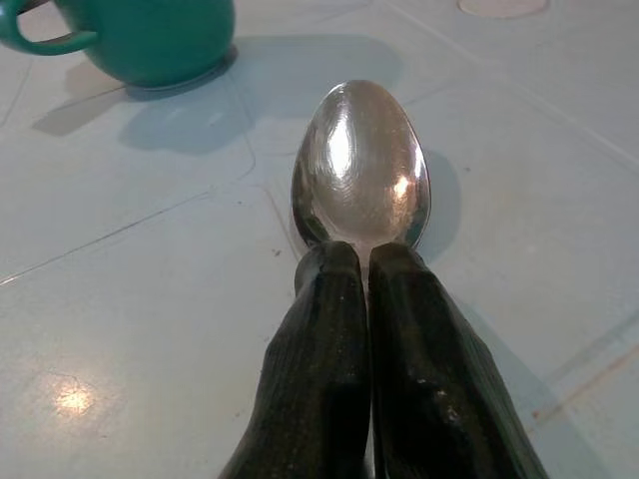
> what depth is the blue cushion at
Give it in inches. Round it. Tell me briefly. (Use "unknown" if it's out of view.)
unknown
